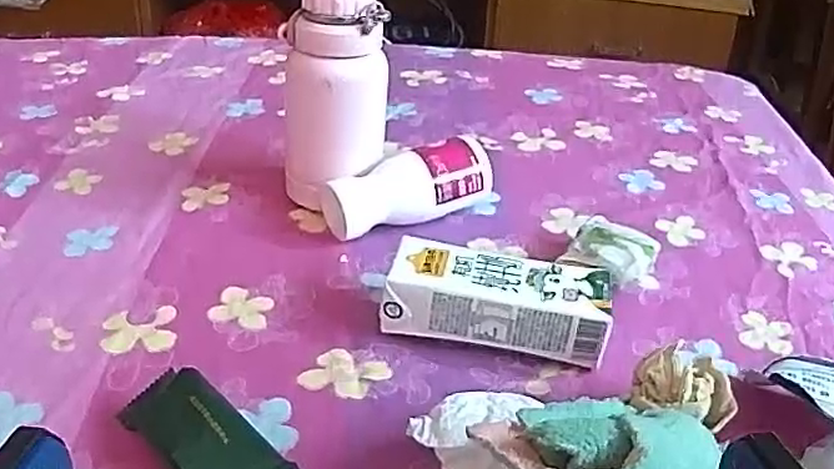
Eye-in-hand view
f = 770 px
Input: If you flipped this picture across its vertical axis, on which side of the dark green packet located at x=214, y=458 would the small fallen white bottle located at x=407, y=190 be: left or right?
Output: left
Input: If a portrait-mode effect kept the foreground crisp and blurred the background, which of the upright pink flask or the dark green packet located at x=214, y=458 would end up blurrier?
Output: the upright pink flask
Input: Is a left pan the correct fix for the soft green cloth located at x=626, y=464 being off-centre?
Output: no
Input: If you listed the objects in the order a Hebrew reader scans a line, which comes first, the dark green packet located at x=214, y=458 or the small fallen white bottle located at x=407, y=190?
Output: the small fallen white bottle
